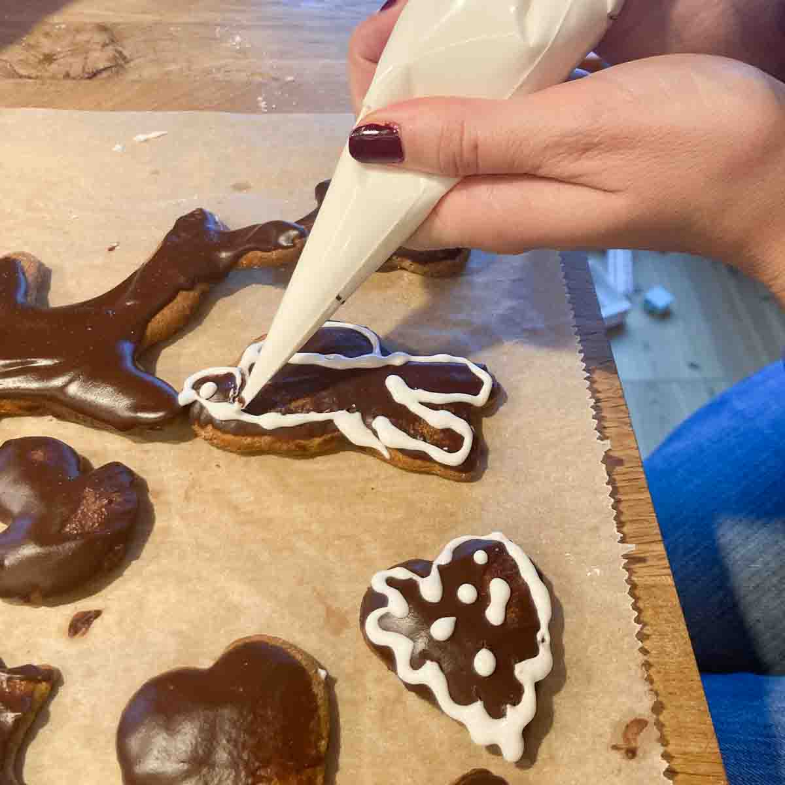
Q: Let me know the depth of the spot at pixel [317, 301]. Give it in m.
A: 0.319m
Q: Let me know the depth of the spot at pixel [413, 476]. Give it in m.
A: 0.347m
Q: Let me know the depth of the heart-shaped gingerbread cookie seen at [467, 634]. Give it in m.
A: 0.307m
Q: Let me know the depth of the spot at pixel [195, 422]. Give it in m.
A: 0.350m
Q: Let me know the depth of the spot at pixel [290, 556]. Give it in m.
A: 0.330m
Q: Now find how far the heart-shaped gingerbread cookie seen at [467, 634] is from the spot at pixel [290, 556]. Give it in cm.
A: 5.8cm
